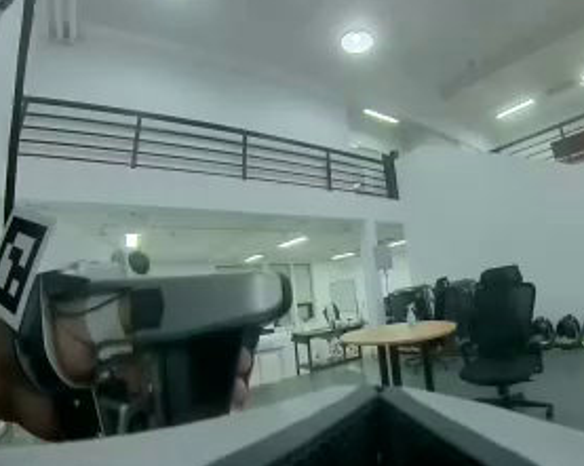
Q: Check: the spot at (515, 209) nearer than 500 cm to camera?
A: yep
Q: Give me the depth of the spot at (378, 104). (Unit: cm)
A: 526.5 cm
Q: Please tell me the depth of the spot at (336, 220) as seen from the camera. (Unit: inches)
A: 184.8 in
